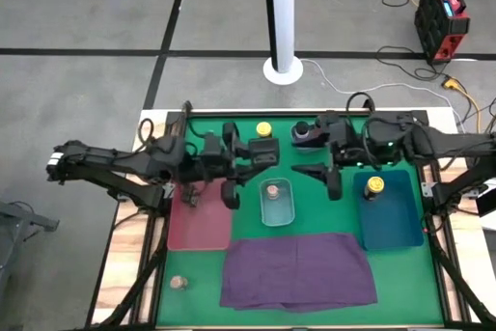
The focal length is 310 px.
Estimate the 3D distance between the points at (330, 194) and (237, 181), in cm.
19.0
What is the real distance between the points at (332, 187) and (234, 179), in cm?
19.7
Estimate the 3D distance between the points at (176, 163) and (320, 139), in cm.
29.1
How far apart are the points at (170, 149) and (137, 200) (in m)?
0.40
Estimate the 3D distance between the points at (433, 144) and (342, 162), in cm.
17.3
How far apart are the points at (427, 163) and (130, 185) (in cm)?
75.8
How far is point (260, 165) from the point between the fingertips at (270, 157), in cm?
3.0
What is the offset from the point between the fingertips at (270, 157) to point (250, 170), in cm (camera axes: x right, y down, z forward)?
-4.0, 2.6, -2.1
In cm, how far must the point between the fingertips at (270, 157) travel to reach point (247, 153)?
5.2
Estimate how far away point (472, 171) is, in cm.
77.8
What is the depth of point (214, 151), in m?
0.58
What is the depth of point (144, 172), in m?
0.64
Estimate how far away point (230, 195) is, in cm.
58.4
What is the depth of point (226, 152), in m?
0.65
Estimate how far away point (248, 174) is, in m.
0.65
